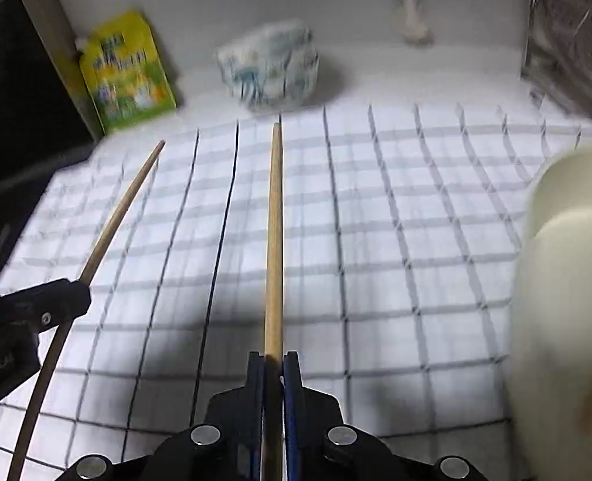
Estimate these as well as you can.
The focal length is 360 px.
If I'm looking through this camera, how far away is the spot at pixel <477, 292>?
=> 8.7 in
what is the distance from camera to the spot at pixel <295, 51> minus the distance to the spot at pixel <201, 472>
=> 11.1 in
how far apart the spot at pixel <212, 147> and the spot at pixel <413, 68>
=> 12.5 in
Kindly provide the distance between the spot at pixel <397, 109> and the spot at pixel <12, 216>.
=> 20.9 in
Farther one, the spot at pixel <212, 147> or the spot at pixel <413, 68>?
=> the spot at pixel <413, 68>
Range to the spot at pixel <12, 216>?
=> 16.2 in
How far away from the viewer does the spot at pixel <397, 109> sit?
=> 13.5 in
